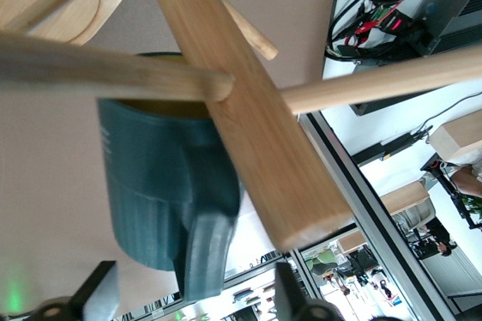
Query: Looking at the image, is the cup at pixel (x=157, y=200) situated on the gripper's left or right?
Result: Left
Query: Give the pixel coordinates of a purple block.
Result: This image doesn't seem to have a purple block in it.
